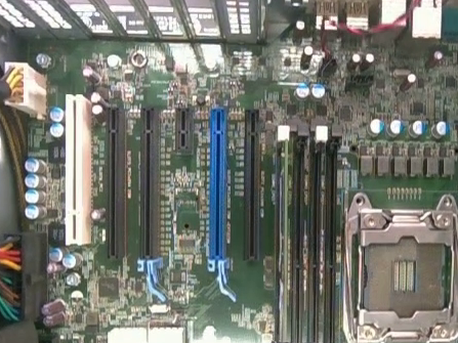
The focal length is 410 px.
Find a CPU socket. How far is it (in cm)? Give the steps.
Pixel: (406, 294)
Edge pixels: (404, 210), (407, 342)
Size in pixels = sqrt((407 - 404)^2 + (342 - 210)^2) = 132 px
Actual size: about 8.2 cm
Distance from the camera = focal length * actual size / size in pixels = 410 * 8.2 / 132 = 25.5 cm
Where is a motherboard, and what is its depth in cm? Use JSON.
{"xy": [331, 191], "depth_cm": 24.8}
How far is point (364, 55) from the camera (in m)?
0.243
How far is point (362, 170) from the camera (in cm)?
24.7
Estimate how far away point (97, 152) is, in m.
0.243
